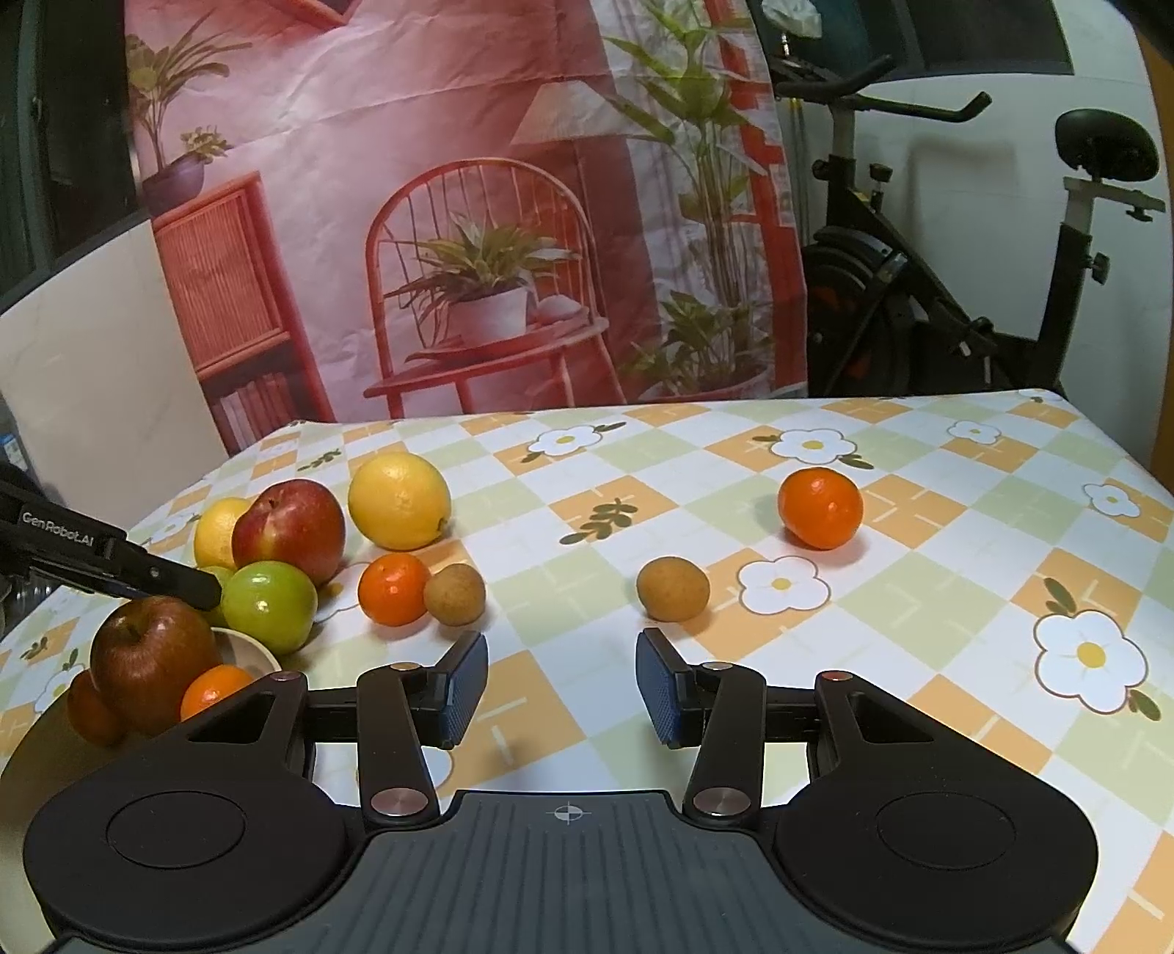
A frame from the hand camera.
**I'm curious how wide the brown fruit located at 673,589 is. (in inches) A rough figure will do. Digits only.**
1

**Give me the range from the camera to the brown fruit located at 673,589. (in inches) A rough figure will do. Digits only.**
8

